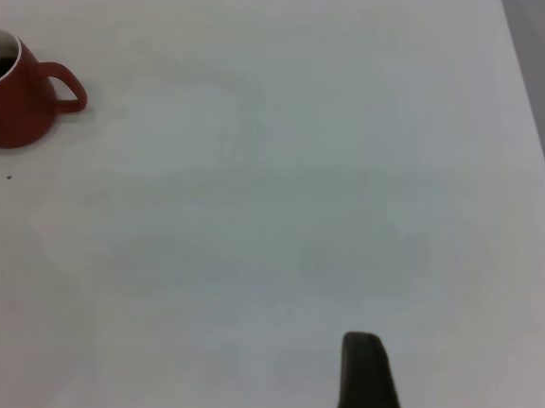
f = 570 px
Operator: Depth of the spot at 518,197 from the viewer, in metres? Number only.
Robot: 0.56
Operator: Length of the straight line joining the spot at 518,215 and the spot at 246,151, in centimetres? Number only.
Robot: 27
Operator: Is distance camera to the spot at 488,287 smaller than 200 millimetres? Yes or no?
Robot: no
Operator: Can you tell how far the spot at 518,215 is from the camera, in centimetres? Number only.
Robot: 55
